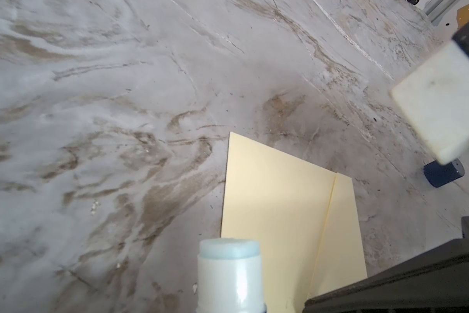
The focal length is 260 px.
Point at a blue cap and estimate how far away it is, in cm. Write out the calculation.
Location: (215, 249)
Edges: (199, 248), (259, 248)
Apparent size = 259 - 199 = 60 px
Physical size ≈ 2.0 cm
Distance from the camera = focal length · physical size / apparent size = 260 · 2.0 / 60 = 8.7 cm
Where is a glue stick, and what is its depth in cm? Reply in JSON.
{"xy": [231, 307], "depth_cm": 8.2}
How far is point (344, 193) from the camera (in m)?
0.205
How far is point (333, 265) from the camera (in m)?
0.170
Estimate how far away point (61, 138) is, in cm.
12.7
